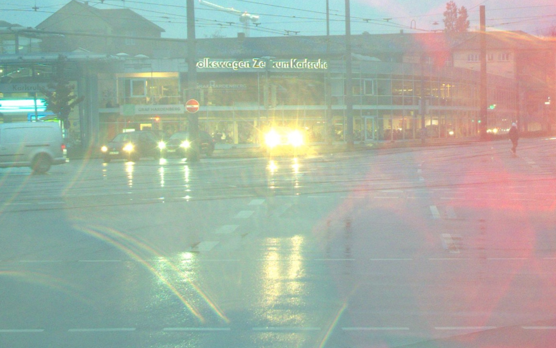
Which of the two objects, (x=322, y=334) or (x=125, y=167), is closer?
(x=322, y=334)

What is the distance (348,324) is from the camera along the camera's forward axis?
1089cm

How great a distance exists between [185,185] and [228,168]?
2.06 metres

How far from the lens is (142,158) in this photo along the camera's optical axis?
6053 cm

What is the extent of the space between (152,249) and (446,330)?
164ft

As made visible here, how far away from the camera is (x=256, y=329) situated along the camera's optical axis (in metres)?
10.8

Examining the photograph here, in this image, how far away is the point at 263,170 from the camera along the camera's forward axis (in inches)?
2389

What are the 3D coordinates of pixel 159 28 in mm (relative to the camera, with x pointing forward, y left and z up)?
(60299, 5192, 6335)

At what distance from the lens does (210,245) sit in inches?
2389

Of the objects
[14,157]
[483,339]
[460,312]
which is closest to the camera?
[483,339]

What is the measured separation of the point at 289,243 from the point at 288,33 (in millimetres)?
9218

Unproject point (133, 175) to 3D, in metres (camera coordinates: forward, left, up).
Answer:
(60.33, 6.33, -0.07)

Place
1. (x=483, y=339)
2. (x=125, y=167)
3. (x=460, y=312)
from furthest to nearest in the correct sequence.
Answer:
(x=125, y=167), (x=460, y=312), (x=483, y=339)

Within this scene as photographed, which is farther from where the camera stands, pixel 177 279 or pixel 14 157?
pixel 177 279

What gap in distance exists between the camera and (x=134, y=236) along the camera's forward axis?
60476 millimetres

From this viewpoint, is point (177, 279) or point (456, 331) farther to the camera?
point (177, 279)

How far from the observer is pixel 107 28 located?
60001mm

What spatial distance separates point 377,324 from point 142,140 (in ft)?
165

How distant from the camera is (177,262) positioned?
60.6m

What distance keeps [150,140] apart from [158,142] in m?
0.43

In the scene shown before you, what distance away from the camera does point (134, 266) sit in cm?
6038

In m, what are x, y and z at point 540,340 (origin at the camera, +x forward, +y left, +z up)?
(10.20, -1.96, -1.23)

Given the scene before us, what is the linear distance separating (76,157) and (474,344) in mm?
40876
